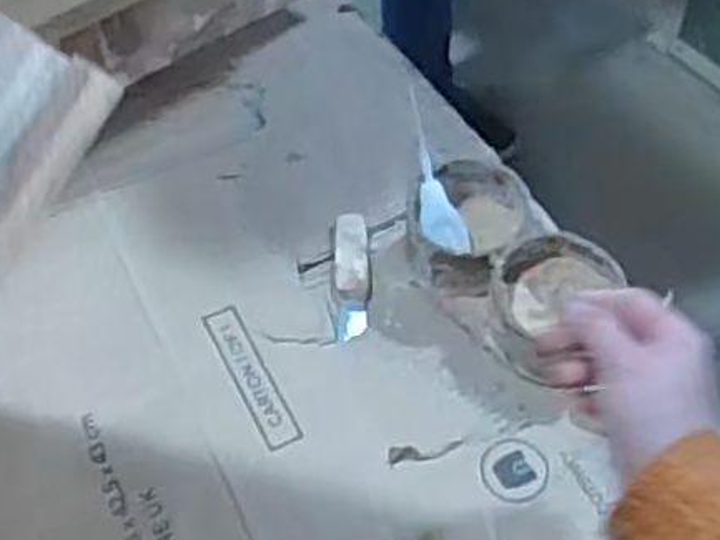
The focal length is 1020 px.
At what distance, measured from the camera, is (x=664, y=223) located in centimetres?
160.6

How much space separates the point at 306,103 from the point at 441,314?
220mm

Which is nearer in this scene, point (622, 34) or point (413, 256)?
point (413, 256)

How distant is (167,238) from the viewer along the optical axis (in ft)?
2.334

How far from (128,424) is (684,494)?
0.343 meters

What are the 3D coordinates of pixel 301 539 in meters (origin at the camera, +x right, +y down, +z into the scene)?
(-0.034, 0.156, 0.586)

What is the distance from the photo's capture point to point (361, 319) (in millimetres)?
675

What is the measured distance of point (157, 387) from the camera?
0.645 m

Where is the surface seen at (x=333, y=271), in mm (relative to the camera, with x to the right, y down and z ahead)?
(-18, 1, 697)

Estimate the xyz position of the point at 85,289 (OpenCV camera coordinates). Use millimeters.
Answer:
(-187, 14, 691)

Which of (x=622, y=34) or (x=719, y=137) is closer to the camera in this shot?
(x=719, y=137)

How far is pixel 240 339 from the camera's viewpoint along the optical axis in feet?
2.173

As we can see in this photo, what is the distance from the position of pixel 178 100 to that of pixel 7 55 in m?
0.475

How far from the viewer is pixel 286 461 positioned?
0.612m

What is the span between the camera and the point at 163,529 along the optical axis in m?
0.590

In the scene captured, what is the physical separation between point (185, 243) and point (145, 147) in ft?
0.313

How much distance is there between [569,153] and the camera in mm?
1704

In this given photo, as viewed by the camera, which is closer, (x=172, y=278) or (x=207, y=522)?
(x=207, y=522)

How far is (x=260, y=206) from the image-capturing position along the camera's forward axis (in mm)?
737

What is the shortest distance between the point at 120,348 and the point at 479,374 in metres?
0.233

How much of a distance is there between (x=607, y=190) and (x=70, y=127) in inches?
55.70

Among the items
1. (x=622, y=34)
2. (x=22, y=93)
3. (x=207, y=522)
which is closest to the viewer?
(x=22, y=93)

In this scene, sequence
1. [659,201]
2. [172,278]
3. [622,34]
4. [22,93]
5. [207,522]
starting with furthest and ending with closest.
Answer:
[622,34] → [659,201] → [172,278] → [207,522] → [22,93]
